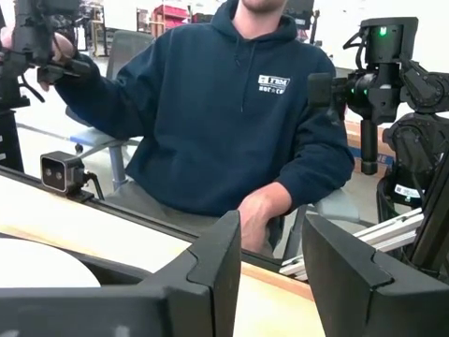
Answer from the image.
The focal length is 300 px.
Measured sideways from the fingers, the position of the white plate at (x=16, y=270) is 218 mm to the left.
In tool coordinates, the vertical delta from the gripper's pointing axis to the white plate is 122 mm down.
The remaining forward travel before the fingers are even with the white plate is 128 mm.
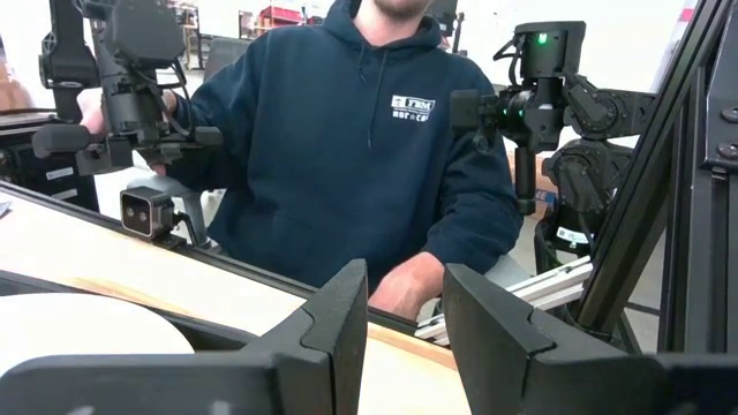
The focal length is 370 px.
Measured sideways from the fingers, the position of the white plate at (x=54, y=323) is 249 mm to the left.
In tool coordinates, the vertical delta from the gripper's pointing axis to the white plate is 119 mm down.
The remaining forward travel before the fingers are even with the white plate is 134 mm.
